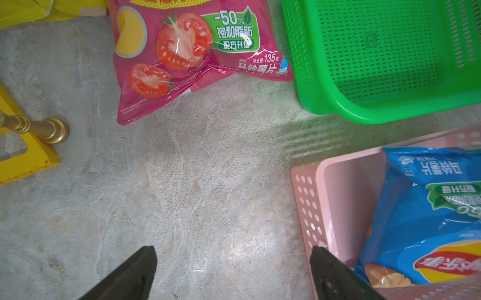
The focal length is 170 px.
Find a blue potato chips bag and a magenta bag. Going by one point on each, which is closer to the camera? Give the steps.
Blue potato chips bag: pixel (421, 247), depth ≈ 17.9 cm
Magenta bag: pixel (184, 43), depth ≈ 15.3 cm
Comparison: 15.3 < 17.9
Closer to the camera: magenta bag
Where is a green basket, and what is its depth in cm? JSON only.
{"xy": [386, 58], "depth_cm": 29.6}
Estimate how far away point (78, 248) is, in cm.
20.9
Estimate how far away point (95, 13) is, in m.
0.199
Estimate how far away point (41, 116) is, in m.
0.209
